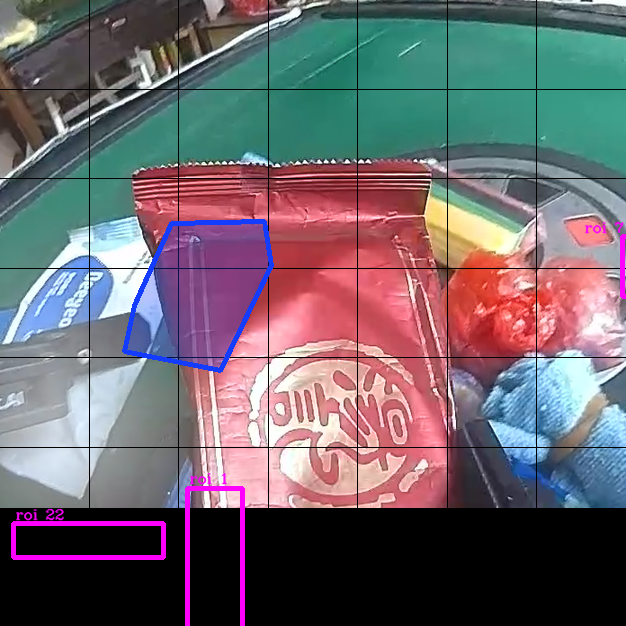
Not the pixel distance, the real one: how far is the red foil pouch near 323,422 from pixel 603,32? 56.6 centimetres
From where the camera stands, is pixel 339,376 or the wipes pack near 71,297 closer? pixel 339,376
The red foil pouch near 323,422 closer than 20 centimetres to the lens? yep
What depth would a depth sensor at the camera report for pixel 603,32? 49.9 centimetres
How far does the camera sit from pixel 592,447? 14.0 centimetres
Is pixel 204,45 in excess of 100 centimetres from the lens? yep
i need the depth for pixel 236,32 270.8 centimetres
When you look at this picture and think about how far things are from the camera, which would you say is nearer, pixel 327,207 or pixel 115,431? pixel 327,207
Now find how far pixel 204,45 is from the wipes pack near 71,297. 267.4 centimetres
